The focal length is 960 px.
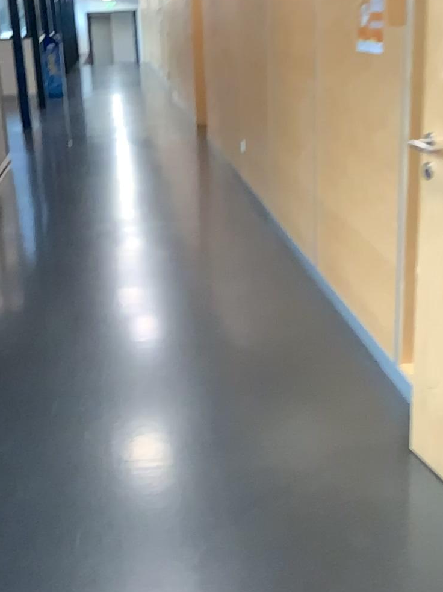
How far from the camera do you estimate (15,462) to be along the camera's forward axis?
3.25 metres

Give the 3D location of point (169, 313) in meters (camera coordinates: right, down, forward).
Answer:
(-0.26, 0.09, 4.85)

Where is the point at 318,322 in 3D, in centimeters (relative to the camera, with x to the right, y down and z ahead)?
(48, 13, 475)

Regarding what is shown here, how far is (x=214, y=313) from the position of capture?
15.9 feet

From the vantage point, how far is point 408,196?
304 cm

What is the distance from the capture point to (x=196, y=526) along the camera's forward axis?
282cm

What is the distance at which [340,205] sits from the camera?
455 cm

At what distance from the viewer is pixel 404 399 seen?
348 centimetres

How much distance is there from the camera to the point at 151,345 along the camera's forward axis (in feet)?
14.4

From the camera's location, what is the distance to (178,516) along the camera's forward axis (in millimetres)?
2869

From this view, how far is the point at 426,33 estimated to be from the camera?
9.47ft
